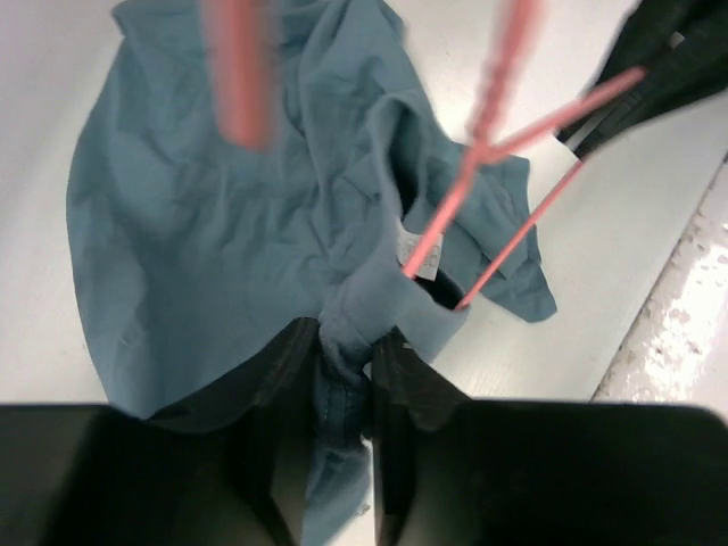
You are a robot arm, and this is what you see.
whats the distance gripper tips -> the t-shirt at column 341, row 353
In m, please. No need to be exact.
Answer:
0.02 metres
